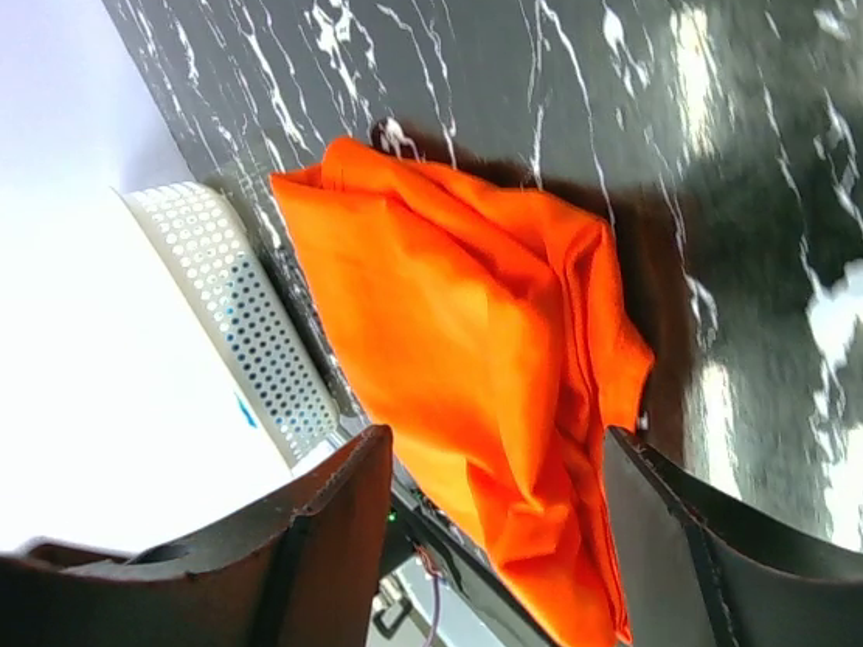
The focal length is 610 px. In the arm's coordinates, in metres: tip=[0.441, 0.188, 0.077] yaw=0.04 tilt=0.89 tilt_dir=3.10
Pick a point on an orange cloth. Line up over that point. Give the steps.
Orange cloth: at (512, 365)
Where the gripper would land: (675, 313)
Error right in the image ≈ -0.027 m
Error up in the image ≈ -0.016 m
Image right, in the arm's axes = (cos(yaw), sin(yaw)) = (cos(0.04), sin(0.04)) = (0.999, 0.040)
Image up, in the arm's axes = (-sin(yaw), cos(yaw)) = (-0.040, 0.999)
Move = error right × image right + error up × image up = -0.027 × (0.999, 0.040) + (-0.016) × (-0.040, 0.999) = (-0.026, -0.017) m
Target = tip + move = (0.441, 0.188) + (-0.026, -0.017) = (0.415, 0.171) m
Length of the move = √((-0.026)² + (-0.017)²) = 0.031 m
Lined up already (within 0.02 m)? 0.031 ≥ 0.02, so no
